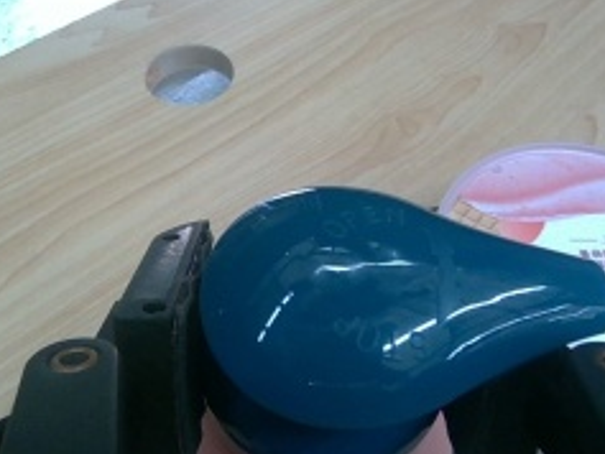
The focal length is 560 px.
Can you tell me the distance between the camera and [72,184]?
26.6 centimetres

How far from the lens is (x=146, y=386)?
0.076 metres

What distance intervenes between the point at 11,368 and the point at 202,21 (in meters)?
0.228

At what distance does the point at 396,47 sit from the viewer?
1.091ft

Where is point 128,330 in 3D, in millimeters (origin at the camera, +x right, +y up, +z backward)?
(-24, -14, -75)

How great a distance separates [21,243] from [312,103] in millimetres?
164

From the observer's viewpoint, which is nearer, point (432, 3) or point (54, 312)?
point (54, 312)

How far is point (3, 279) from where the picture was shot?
236 mm

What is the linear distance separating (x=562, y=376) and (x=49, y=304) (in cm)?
21.2

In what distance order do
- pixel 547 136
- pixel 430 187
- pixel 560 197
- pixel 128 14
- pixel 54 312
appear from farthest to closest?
1. pixel 128 14
2. pixel 547 136
3. pixel 430 187
4. pixel 54 312
5. pixel 560 197

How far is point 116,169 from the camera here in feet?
0.894

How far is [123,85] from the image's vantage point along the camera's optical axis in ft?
1.005

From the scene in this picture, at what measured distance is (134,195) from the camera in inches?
10.41

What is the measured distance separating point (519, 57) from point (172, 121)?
0.202 m

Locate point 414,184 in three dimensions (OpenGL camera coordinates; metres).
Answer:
(0.054, 0.020, -0.276)

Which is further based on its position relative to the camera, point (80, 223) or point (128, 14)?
point (128, 14)

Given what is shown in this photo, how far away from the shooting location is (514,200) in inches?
7.14
